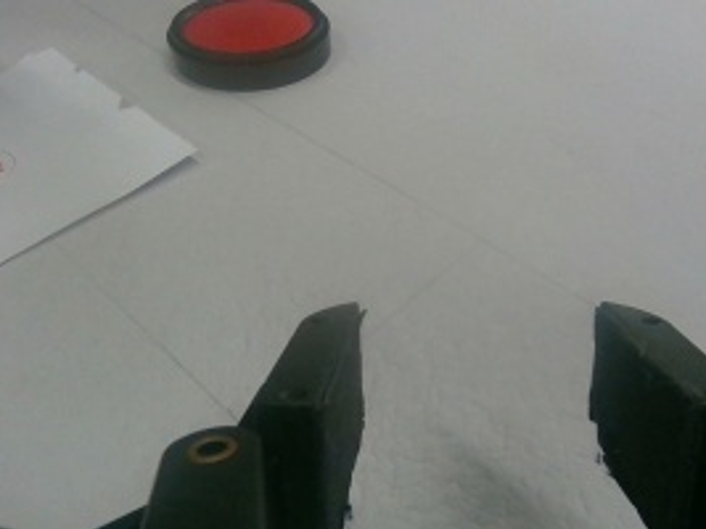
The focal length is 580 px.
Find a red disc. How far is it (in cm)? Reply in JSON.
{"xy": [239, 27], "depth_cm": 24.7}
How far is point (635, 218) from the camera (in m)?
0.19
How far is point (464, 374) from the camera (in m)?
0.15
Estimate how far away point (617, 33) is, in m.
0.28
